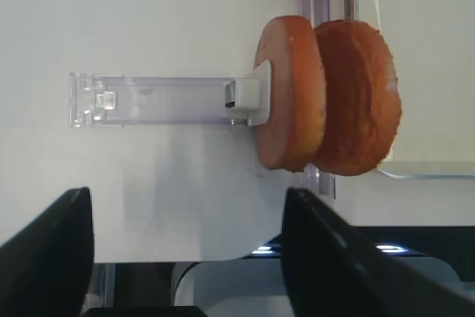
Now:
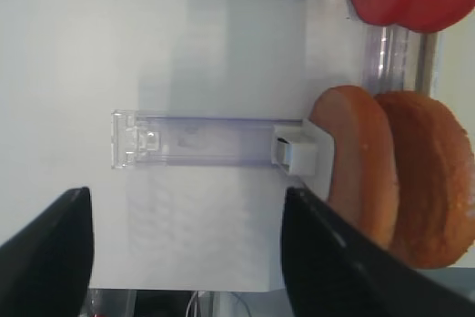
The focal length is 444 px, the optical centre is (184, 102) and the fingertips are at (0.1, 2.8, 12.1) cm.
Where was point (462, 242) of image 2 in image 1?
[389, 119]
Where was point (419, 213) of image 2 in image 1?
[351, 111]
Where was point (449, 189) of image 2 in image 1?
[369, 71]
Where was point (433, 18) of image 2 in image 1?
out of view
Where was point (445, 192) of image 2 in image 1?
[366, 75]
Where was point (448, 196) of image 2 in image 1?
[369, 77]
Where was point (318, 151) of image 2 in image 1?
[260, 84]
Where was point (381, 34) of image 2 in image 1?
[310, 0]
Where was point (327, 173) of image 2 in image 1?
[267, 95]
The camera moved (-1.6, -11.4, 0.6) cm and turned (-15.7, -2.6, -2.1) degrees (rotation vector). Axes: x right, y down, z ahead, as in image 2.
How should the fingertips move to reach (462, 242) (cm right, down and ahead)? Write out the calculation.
Match in image 1: (389, 119)
Lens distortion: small
Corrected for the turn = (389, 119) rotated by (15.7, 2.6, 2.1) degrees = (421, 3)
Parallax in y = 3 - 242 = -239 px
Pixels from centre = 3 - 102 = -99 px
Depth = (focal length * move down - pixels from centre * move ahead) / parallax = (444 * (-11.4) - (-99) * 0.6) / (-239) = (-5061.6 - (-59.4)) / (-239) = -5002.2 / (-239) = 20.9 cm
Right of the camera: about 12.9 cm
Down from the camera: about 6.5 cm
From the fingertips = (right, down, depth) - fingertips = (12.9, 6.5, 20.9) - (0.1, 2.8, 12.1) = (12.8, 3.7, 8.8) cm
Is that point where the fingertips would close? no
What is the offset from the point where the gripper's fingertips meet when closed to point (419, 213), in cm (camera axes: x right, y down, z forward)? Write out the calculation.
Match in image 1: (351, 111)
Lens distortion: small
Corrected for the turn = (351, 111) rotated by (15.7, 2.6, 2.1) degrees = (382, -7)
Parallax in y = -7 - 213 = -220 px
Pixels from centre = -7 - 102 = -109 px
Depth = (focal length * move down - pixels from centre * move ahead) / parallax = (444 * (-11.4) - (-109) * 0.6) / (-220) = (-5061.6 - (-65.4)) / (-220) = -4996.2 / (-220) = 22.7 cm
Right of the camera = (x - centre x) * depth / focal length = (419 - 184) * 22.7 / 444 = 12.0 cm
Down from the camera = (y - centre y) * depth / focal length = (213 - 102) * 22.7 / 444 = 5.7 cm
From the fingertips = (right, down, depth) - fingertips = (12.0, 5.7, 22.7) - (0.1, 2.8, 12.1) = (11.9, 2.9, 10.6) cm
Is that point where the fingertips would close? no
